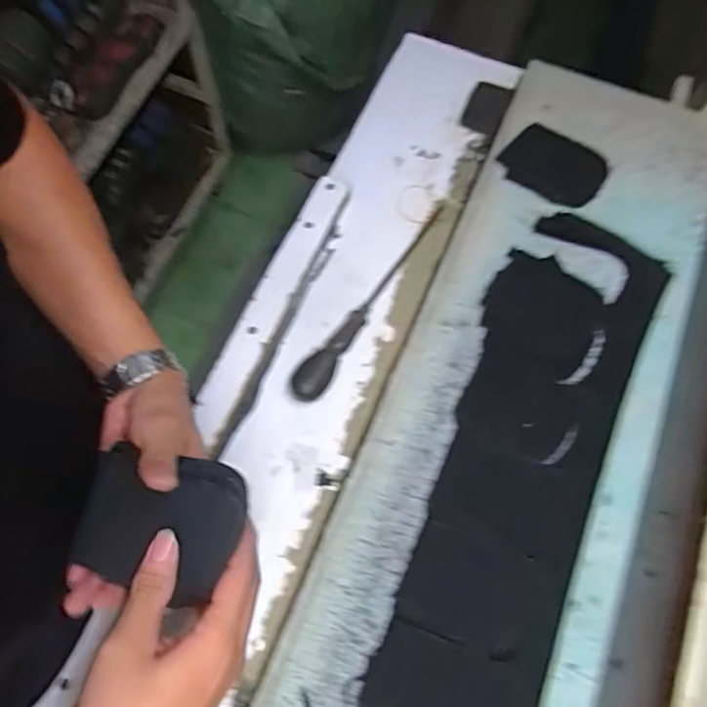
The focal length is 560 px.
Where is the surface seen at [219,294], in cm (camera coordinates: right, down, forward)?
(-44.7, -19.7, 185.9)

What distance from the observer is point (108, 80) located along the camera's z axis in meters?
1.231

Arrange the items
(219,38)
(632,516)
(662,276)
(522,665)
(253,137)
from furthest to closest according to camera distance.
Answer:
(253,137)
(219,38)
(662,276)
(632,516)
(522,665)

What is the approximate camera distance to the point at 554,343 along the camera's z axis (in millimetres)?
544

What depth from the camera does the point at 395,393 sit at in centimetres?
52.6

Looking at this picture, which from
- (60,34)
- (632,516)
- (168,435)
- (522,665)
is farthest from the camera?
(60,34)

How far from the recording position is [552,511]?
0.481m

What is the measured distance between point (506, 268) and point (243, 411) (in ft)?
1.001

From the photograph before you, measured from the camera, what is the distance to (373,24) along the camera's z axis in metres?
1.209

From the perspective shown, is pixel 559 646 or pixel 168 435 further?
pixel 559 646

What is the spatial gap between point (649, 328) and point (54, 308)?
535 mm

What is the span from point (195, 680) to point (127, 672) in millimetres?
37

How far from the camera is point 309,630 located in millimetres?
453

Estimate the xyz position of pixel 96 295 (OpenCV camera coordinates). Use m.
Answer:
(-0.194, -0.044, 0.421)

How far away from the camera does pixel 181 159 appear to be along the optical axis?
71.03 inches

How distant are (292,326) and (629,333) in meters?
0.341

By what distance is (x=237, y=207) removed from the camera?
6.142ft

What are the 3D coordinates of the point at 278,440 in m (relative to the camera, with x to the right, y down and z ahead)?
(-0.072, 0.084, 0.539)

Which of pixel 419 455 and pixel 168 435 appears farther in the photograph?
pixel 419 455

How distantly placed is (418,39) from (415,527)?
2.037 ft

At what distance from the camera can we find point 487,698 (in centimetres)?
43.4

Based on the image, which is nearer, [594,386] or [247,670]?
[247,670]

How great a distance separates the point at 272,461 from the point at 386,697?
21.8cm
